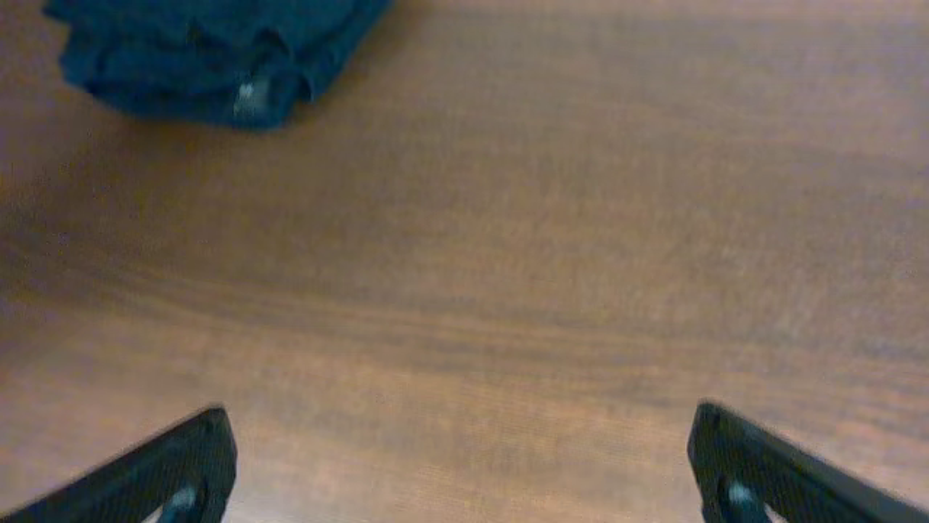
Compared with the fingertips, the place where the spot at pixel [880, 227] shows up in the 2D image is higher.
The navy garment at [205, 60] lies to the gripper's left.
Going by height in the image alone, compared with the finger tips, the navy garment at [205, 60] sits higher.
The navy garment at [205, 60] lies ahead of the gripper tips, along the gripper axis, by 301 mm.
